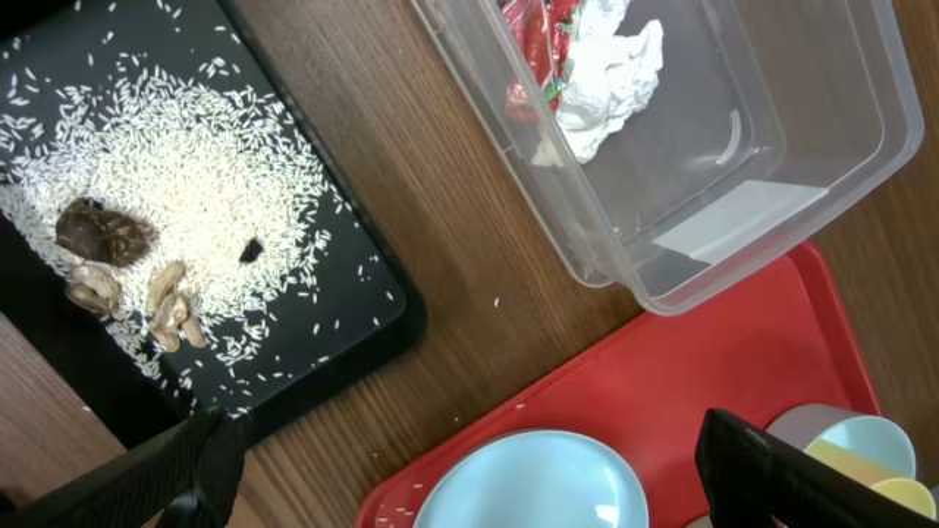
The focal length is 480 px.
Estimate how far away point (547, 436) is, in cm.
35.2
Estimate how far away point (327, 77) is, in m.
0.291
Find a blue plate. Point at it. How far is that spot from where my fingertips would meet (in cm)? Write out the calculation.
Where the fingertips would meet: pixel (465, 434), depth ~ 9.5 cm
Blue plate: pixel (546, 478), depth ~ 36.3 cm
Ahead = object depth - fingertip depth = 36.3 - 9.5 = 26.8 cm
Right of the fingertips ~ 6.0 cm
Down from the fingertips ~ 12.9 cm
Total distance = sqrt(ahead**2 + right**2 + down**2) = sqrt(26.8**2 + 6.0**2 + 12.9**2) = 30.3 cm
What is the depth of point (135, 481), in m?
0.067
